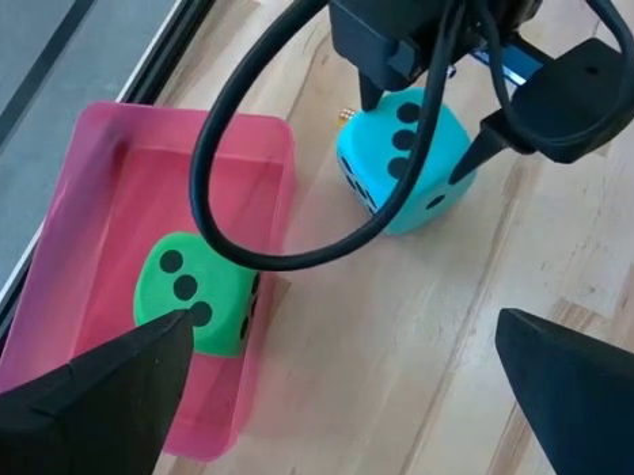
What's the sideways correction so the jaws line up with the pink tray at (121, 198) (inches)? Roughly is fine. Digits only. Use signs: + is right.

-7

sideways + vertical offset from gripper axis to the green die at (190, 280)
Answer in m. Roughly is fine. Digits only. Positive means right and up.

(-0.09, -0.07)

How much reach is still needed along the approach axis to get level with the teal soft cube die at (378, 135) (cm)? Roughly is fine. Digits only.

23

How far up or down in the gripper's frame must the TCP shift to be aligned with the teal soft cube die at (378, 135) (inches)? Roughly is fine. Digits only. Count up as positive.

1

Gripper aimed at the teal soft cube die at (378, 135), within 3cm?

nope

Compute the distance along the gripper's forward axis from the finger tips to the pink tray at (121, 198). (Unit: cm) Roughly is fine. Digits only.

31

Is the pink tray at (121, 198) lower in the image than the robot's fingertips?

nope

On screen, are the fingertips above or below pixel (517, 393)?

above

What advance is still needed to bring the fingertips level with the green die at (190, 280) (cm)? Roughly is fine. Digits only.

18

